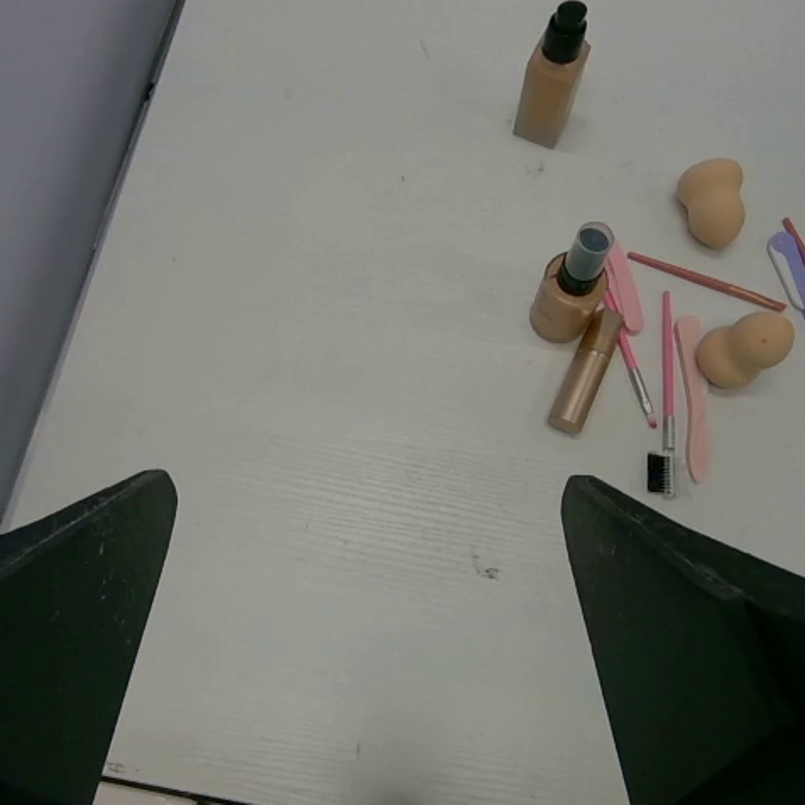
The correct sideways move for the gripper to line up with the rose-gold tube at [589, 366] is to the right.
In image terms, to be aligned with the gripper, the tan bottle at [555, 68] must travel to the left.
Looking at the image, the rose-gold tube is positioned relative to the tan bottle in this vertical direction: down.
